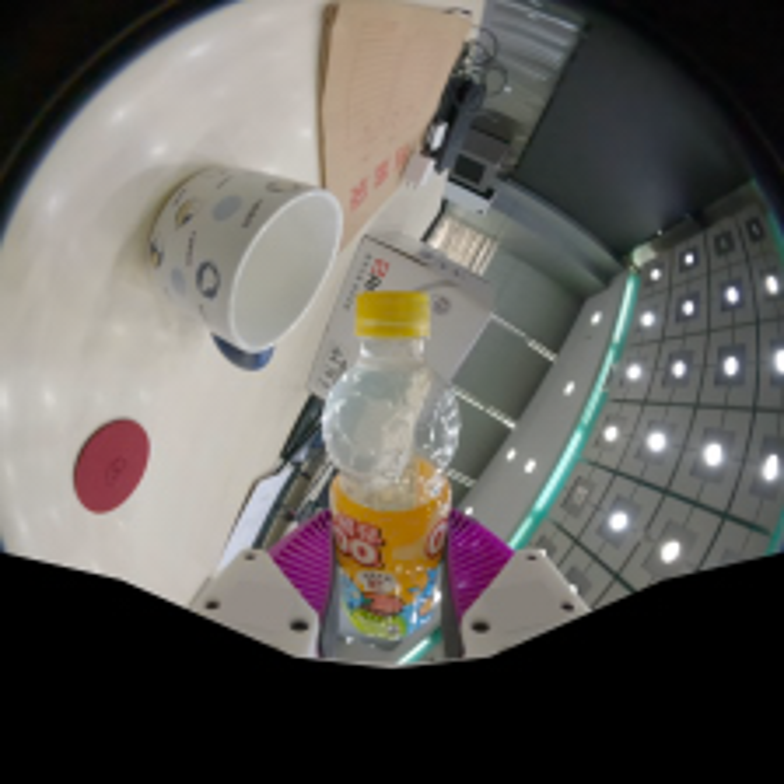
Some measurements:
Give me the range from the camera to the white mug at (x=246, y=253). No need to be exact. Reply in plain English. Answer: The photo places the white mug at (x=246, y=253) at a depth of 0.10 m.
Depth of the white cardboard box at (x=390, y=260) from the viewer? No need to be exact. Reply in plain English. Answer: The white cardboard box at (x=390, y=260) appears at a camera distance of 0.43 m.
